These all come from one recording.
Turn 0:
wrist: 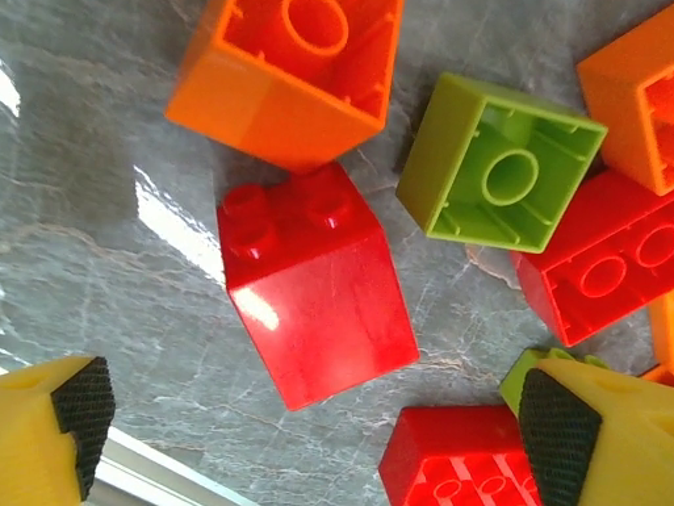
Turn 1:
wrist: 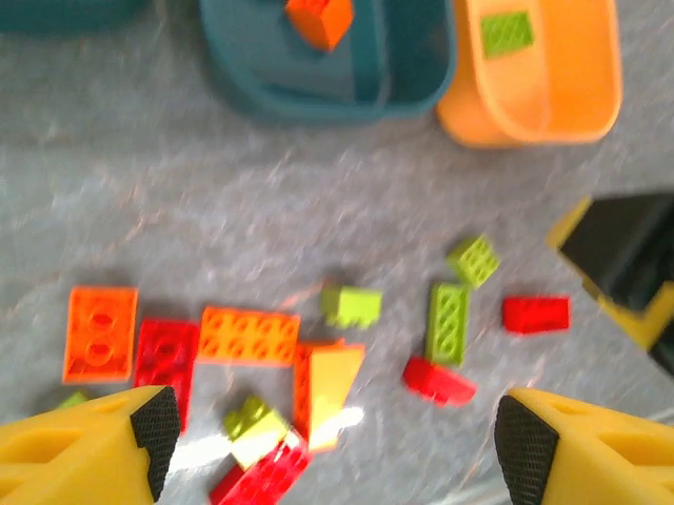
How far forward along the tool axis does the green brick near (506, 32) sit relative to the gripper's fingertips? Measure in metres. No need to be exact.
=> 0.35 m
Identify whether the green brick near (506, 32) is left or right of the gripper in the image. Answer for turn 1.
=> right
